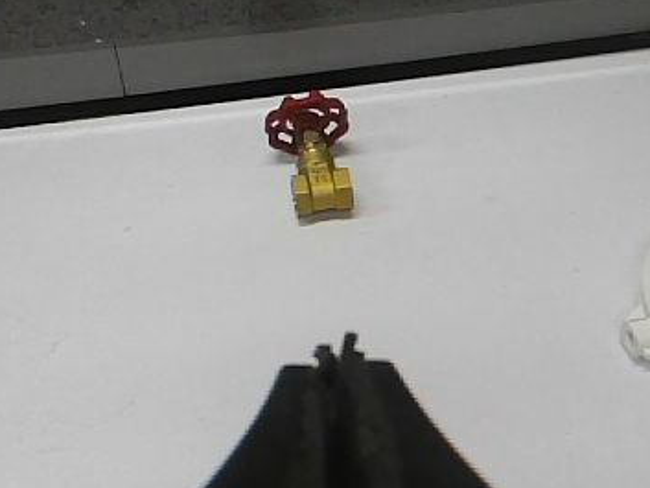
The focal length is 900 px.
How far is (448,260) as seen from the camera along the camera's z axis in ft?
1.626

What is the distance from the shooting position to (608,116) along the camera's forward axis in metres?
0.580

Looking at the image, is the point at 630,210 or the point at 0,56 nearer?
the point at 630,210

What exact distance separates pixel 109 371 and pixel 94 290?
2.33 inches

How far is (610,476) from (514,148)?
23.2cm

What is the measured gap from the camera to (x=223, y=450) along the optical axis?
16.35 inches

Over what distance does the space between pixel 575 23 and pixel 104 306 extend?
37.4 centimetres

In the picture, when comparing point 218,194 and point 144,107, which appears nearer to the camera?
point 218,194

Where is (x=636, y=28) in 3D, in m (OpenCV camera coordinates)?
(0.220, -0.152, 0.636)

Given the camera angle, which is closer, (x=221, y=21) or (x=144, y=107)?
(x=221, y=21)

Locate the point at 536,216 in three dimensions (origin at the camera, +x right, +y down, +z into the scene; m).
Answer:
(0.122, -0.016, 0.518)

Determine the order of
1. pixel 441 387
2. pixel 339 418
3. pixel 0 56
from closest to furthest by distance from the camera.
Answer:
pixel 339 418 → pixel 441 387 → pixel 0 56

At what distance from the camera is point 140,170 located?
1.853ft

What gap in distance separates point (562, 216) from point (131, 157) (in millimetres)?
269

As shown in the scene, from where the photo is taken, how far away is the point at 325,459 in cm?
10.0

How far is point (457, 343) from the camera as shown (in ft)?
1.485

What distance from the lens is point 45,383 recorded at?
44.6 cm

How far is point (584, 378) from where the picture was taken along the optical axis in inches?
17.07

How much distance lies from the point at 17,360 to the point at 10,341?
0.014 metres

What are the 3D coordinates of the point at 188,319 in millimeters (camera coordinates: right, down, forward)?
(-71, 39, 472)

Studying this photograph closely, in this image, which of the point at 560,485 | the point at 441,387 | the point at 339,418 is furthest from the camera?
the point at 441,387

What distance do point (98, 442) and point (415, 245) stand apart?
0.650 feet

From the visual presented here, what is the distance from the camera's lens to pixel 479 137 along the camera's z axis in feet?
1.880
